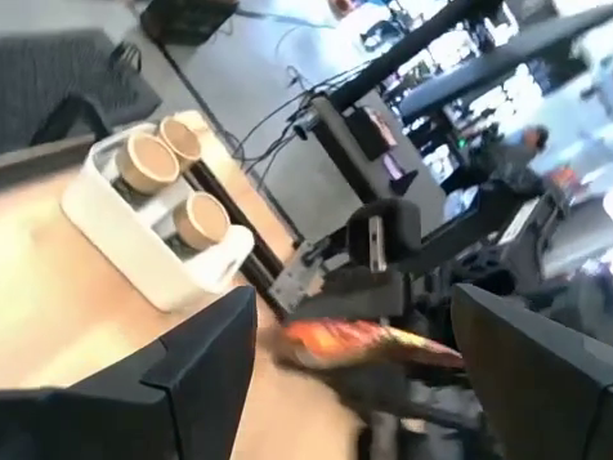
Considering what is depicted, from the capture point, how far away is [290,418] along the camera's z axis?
557 mm

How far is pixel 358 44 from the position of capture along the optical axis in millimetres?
4317

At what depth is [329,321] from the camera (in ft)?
0.711

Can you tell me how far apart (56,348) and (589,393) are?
1.381ft

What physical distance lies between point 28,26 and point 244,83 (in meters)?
1.425

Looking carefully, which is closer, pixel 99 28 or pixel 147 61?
pixel 99 28

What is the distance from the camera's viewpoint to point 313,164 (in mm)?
3122

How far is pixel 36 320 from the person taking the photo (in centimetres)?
37.3

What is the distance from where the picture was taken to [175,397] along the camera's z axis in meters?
0.061

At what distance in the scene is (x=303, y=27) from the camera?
4434 millimetres

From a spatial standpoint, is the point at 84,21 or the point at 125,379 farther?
the point at 84,21

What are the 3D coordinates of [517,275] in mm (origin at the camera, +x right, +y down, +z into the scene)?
(171, 37, 335)

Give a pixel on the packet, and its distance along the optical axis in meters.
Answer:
(347,339), 0.199 meters

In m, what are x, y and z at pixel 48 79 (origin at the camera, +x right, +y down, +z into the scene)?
(-0.539, -0.315, 0.873)

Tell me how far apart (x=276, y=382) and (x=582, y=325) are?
1.343 ft

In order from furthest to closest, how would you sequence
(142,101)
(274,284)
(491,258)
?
1. (142,101)
2. (274,284)
3. (491,258)

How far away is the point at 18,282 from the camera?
37.6 cm

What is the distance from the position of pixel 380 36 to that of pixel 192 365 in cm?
449.6
